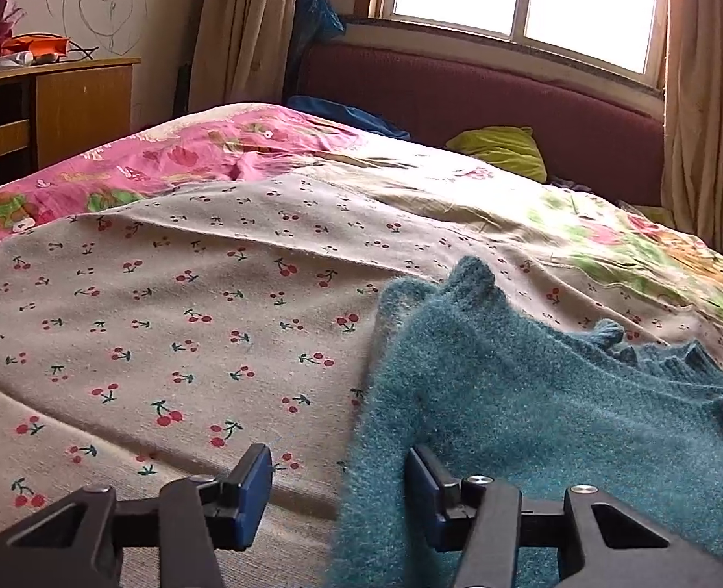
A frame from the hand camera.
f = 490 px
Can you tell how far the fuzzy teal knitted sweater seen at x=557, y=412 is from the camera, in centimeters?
21.8
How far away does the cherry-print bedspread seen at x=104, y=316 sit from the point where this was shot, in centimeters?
26.4
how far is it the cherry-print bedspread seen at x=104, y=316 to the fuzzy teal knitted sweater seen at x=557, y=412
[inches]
10.2
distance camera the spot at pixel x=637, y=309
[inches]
17.1
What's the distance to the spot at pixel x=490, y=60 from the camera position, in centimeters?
193.2
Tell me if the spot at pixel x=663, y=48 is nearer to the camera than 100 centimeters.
No.
